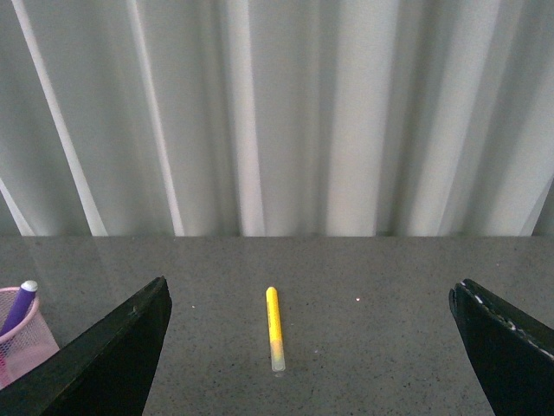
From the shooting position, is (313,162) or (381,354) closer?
(381,354)

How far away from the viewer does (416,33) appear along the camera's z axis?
513 millimetres

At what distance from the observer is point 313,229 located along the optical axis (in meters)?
0.714

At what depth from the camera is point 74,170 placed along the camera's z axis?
1.912 feet

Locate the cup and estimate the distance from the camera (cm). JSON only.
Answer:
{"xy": [30, 341], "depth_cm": 36.1}

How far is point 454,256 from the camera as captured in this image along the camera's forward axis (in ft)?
1.936

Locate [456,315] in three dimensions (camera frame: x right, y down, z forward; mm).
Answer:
(51, 30, 98)

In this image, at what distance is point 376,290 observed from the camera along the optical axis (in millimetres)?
518

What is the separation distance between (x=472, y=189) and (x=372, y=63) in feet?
1.127

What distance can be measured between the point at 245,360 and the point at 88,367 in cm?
37.8

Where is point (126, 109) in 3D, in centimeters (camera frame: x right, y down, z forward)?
(-26.1, -17.7, 59.2)

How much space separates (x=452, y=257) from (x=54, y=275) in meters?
0.669

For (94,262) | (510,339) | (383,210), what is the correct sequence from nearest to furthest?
1. (510,339)
2. (94,262)
3. (383,210)

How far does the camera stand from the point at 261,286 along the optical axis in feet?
1.740

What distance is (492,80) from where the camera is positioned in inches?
21.08

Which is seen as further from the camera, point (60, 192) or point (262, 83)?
point (60, 192)

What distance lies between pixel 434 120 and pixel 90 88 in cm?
54.8

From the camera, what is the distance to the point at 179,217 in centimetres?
63.7
